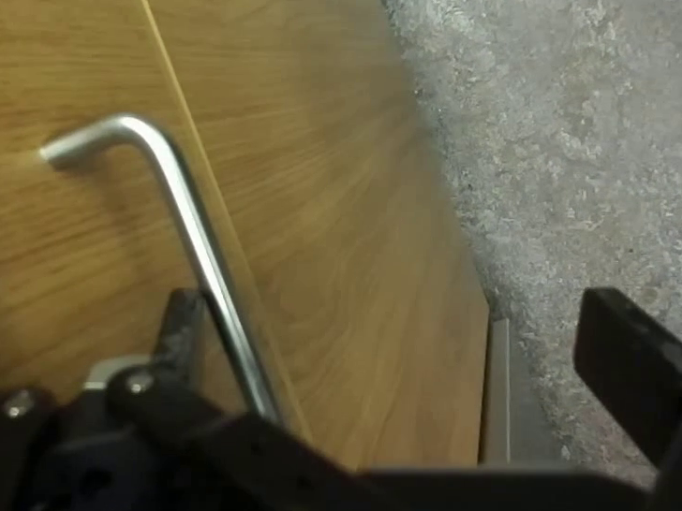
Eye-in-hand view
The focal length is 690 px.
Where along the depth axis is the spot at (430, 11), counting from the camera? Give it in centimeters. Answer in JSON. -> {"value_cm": 81.5}
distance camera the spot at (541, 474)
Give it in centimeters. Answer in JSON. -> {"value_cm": 10.1}
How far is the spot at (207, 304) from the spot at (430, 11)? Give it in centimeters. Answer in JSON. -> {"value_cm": 73.8}
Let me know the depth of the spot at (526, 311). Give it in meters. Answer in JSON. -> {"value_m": 0.876}
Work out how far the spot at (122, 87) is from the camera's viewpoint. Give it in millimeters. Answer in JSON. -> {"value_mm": 191}
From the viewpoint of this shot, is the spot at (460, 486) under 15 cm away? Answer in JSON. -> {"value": true}
